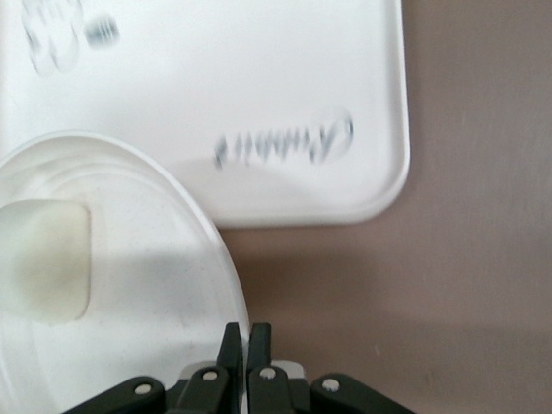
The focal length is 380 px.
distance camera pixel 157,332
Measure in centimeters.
20.3
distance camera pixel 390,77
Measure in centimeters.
21.2
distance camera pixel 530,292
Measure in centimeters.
19.3
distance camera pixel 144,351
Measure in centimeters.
20.6
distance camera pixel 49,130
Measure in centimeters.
27.7
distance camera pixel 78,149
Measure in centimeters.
19.8
